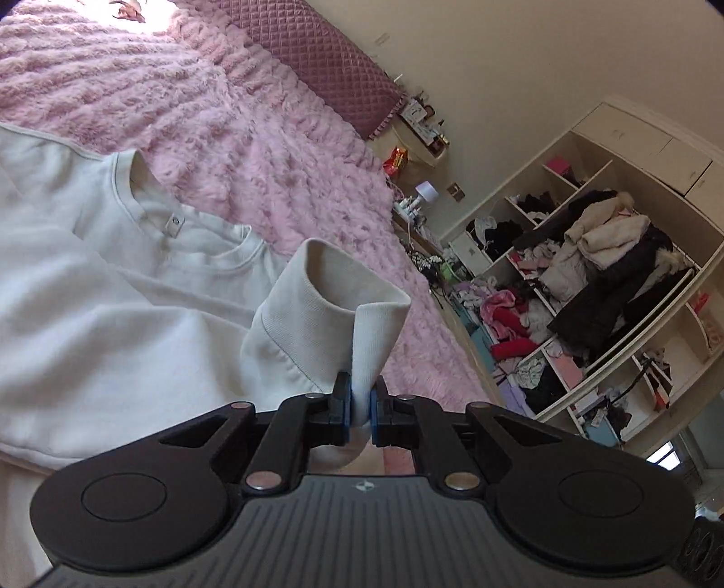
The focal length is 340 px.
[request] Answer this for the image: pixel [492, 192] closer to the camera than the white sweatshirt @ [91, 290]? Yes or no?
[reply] No
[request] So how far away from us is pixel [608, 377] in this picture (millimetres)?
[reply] About 1575 mm
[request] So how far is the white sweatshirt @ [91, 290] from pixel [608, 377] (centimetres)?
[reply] About 219.5 cm
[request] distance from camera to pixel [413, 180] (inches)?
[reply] About 79.2 in
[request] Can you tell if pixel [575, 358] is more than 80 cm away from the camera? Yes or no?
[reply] Yes
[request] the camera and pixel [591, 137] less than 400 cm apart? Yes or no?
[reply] Yes
